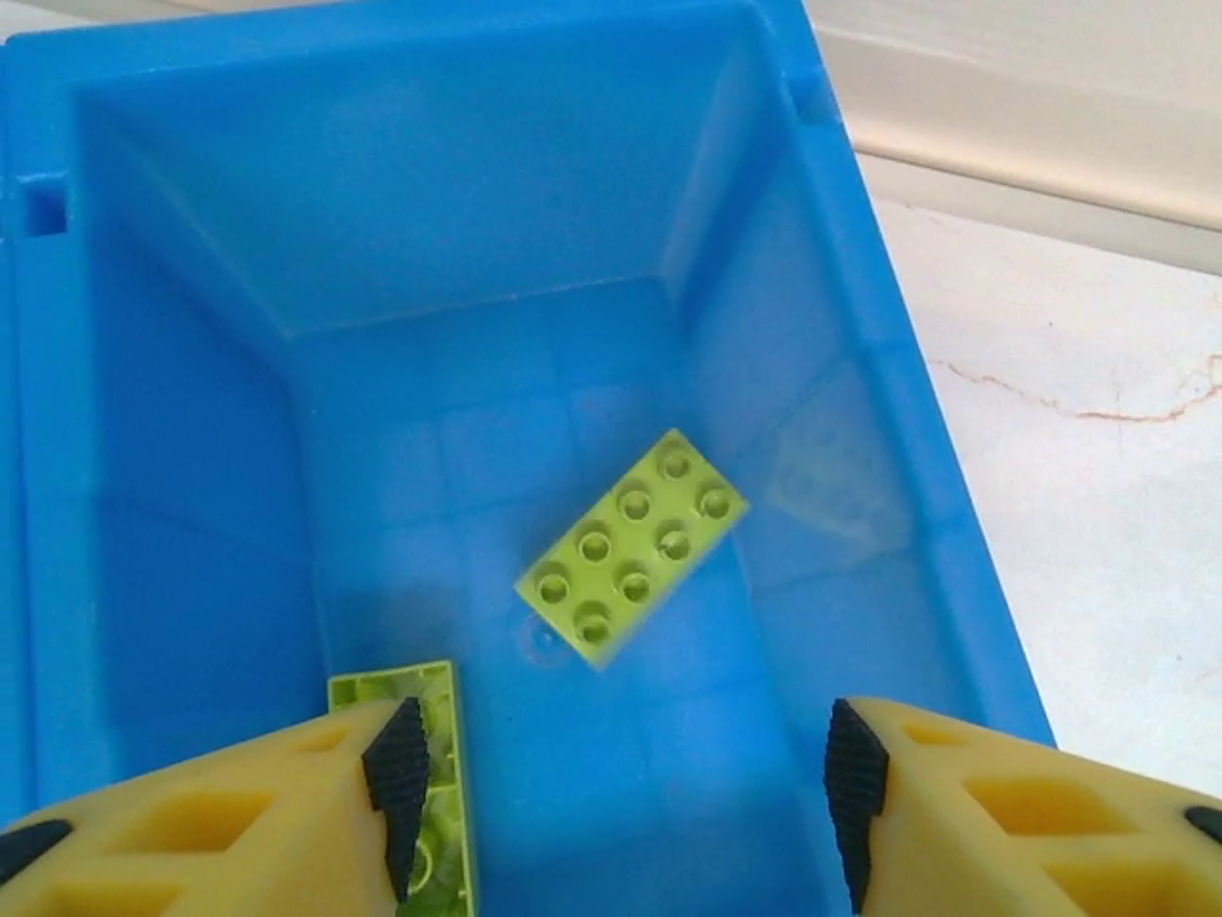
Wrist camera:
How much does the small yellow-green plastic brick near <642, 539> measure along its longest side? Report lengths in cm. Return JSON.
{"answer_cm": 6.4}
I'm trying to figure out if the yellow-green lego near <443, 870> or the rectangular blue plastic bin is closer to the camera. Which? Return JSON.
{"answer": "yellow-green lego"}
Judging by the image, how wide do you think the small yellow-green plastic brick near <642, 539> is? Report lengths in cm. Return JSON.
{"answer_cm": 3.1}
